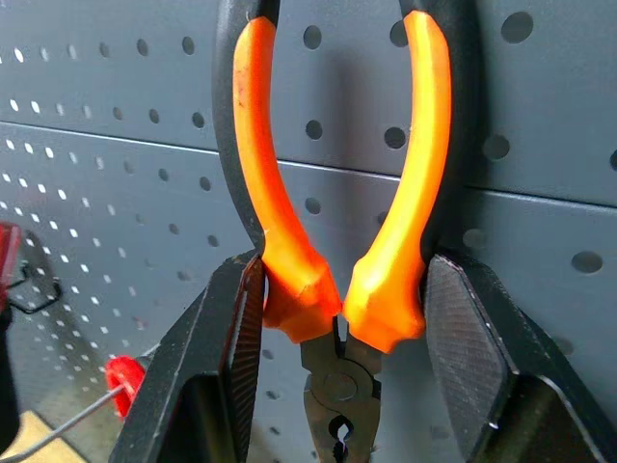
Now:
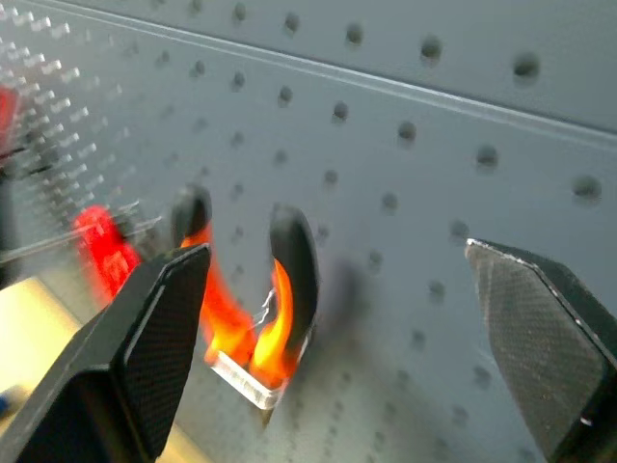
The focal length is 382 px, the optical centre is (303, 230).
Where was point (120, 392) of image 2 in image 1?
on the gripper
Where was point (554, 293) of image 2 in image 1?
on the gripper
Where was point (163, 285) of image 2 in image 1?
on the gripper
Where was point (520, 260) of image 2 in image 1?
on the gripper
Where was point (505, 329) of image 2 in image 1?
on the gripper
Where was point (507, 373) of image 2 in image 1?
on the gripper
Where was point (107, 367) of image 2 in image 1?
on the gripper
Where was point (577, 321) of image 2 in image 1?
on the gripper
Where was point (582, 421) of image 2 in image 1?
on the gripper
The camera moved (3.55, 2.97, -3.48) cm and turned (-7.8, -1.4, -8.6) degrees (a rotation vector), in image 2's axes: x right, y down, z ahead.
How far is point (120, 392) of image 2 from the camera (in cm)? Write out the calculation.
In image 1: it moves with the camera, so can't triangulate
Estimated depth ≈ 5.9 cm
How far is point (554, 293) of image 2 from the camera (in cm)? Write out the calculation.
In image 1: it moves with the camera, so can't triangulate
Estimated depth ≈ 6.8 cm
